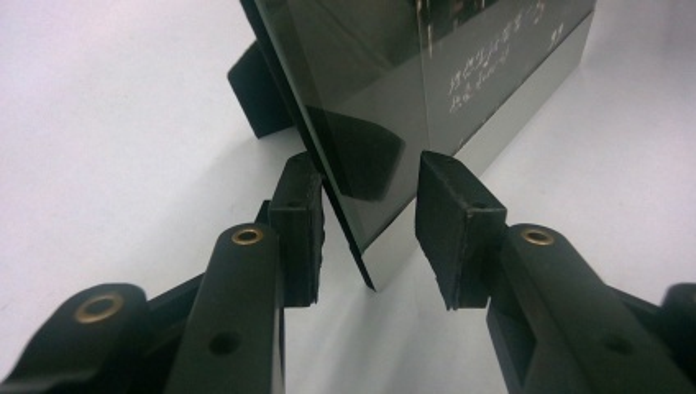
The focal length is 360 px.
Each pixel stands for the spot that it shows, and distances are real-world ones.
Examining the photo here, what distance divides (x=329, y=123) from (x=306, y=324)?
0.081 meters

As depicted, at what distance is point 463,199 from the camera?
77 mm

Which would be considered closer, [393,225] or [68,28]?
[393,225]

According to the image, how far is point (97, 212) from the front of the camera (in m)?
0.159

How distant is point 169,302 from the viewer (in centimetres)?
6.5

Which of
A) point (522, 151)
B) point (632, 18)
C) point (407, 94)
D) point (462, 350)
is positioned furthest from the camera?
point (632, 18)

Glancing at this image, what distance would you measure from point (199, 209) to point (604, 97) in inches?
7.84

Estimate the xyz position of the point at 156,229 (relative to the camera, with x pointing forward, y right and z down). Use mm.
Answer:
(153, -82, 14)

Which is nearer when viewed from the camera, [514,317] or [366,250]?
[514,317]

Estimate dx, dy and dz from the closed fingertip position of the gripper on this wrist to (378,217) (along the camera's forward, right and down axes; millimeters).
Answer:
(-6, 4, 10)

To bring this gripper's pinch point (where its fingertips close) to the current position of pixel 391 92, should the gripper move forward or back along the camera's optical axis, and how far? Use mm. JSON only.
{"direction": "back", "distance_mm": 22}

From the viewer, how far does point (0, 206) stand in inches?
6.46

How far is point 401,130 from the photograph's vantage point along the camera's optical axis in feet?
0.307

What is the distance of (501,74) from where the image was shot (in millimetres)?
135

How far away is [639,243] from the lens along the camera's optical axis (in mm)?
135

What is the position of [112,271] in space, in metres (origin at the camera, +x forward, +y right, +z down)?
(0.144, -0.096, 0.030)

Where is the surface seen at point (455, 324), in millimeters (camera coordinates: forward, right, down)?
(125, 38, 45)

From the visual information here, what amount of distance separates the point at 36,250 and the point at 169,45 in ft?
0.445

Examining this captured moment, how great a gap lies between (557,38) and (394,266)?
124mm

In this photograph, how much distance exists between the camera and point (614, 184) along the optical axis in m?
0.149

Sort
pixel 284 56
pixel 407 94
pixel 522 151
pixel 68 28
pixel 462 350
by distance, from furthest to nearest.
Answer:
pixel 68 28 → pixel 522 151 → pixel 462 350 → pixel 407 94 → pixel 284 56

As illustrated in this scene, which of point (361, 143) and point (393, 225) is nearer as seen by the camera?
point (361, 143)

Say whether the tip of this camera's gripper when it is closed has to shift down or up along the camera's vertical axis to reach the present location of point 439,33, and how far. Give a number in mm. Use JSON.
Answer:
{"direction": "up", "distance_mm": 37}

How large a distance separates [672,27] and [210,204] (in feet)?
0.852

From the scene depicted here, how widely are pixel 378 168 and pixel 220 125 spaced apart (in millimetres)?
118

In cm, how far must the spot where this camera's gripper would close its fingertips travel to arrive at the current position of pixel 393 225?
1.6

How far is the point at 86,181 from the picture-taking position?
0.552 ft
